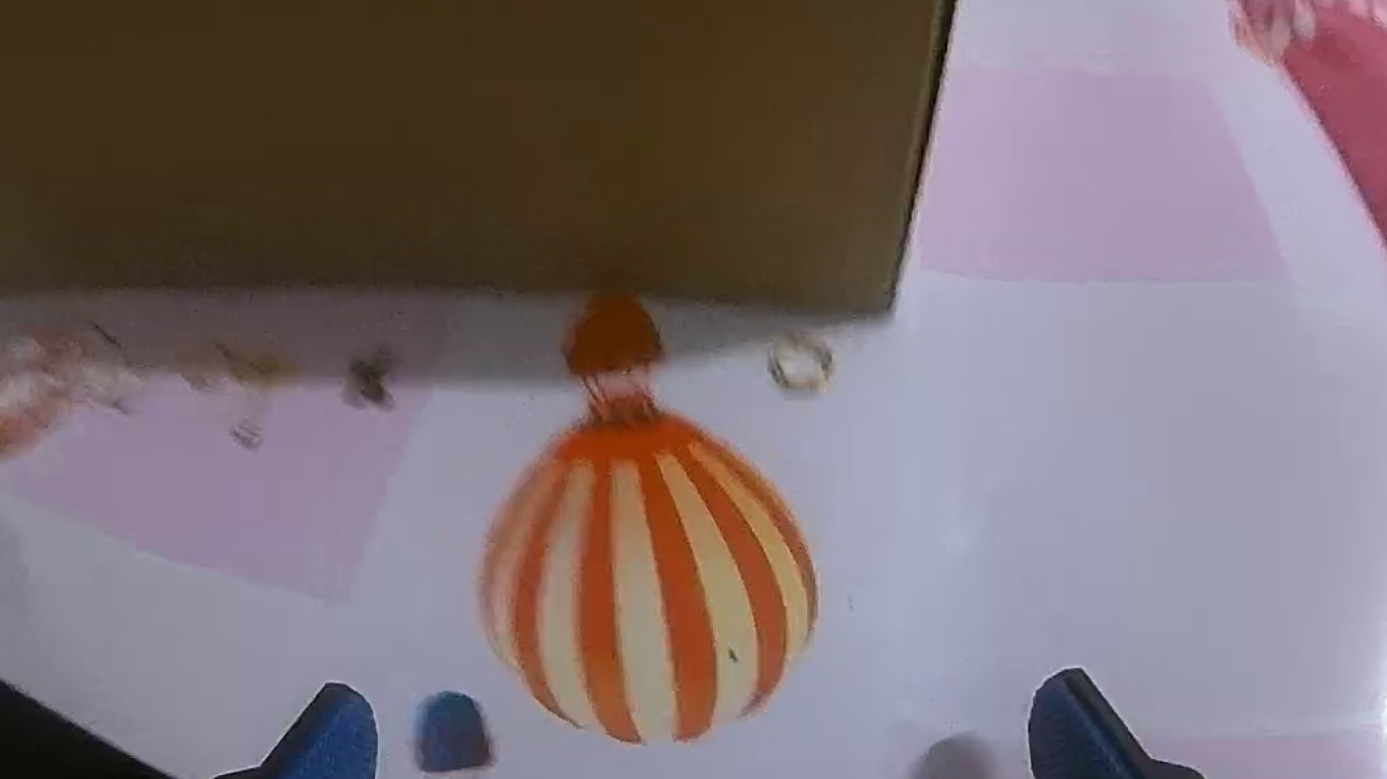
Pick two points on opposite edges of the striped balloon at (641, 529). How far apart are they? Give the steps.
True span ≈ 5.8 cm
Opposite edges: (488, 641), (740, 457)
Span in pixels = √((740 − 488)² + (641 − 457)²) = 312 px
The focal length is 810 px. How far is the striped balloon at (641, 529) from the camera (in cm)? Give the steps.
Distance from the camera = focal length × true span / span in pixels = 810 × 5.8 / 312 = 15.1 cm
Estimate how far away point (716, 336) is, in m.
0.171
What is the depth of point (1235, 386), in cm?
14.9
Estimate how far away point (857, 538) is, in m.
0.145
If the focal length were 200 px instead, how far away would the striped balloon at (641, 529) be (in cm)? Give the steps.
Distance from the camera = focal length × true span / span in pixels = 200 × 5.8 / 312 = 3.7 cm
